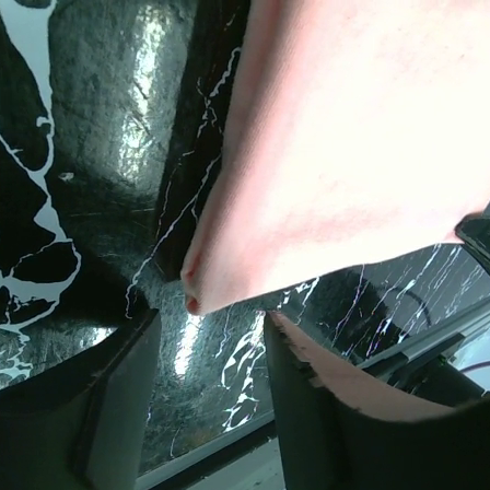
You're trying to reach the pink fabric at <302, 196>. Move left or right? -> Right.
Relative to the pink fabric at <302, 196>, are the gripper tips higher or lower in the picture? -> Lower.
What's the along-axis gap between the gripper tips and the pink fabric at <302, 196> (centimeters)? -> 3.5 centimetres.
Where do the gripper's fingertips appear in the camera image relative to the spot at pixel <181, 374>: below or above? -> Above.
